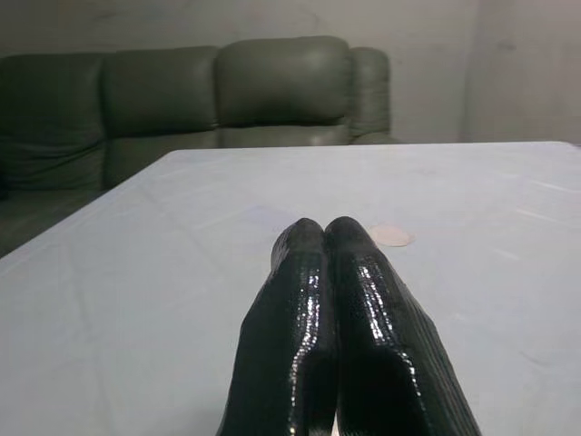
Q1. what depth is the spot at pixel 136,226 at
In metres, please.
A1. 0.413 metres

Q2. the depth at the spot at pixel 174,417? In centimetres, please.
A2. 18.5 centimetres

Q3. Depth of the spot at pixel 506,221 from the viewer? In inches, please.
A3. 15.0 inches

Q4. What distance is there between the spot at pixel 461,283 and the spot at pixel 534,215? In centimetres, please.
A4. 17.5 centimetres

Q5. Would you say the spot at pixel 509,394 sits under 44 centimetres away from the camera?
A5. yes

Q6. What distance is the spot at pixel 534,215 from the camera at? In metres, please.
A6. 0.389 metres

